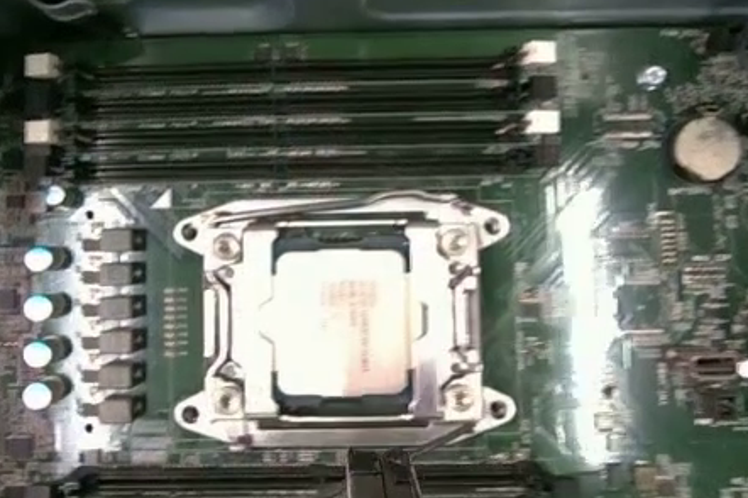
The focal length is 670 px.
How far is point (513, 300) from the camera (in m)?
0.21
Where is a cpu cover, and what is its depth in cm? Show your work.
Position in the image: (339, 214)
Endpoints: (205, 319), (479, 319)
Size in pixels = 479 − 205 = 274 px
Real size ≈ 8.3 cm
Distance = focal length × real size / size in pixels = 670 × 8.3 / 274 = 20.3 cm
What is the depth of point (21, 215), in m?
0.21
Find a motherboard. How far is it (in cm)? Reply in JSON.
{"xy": [647, 278], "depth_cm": 20.7}
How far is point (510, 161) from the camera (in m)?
0.20
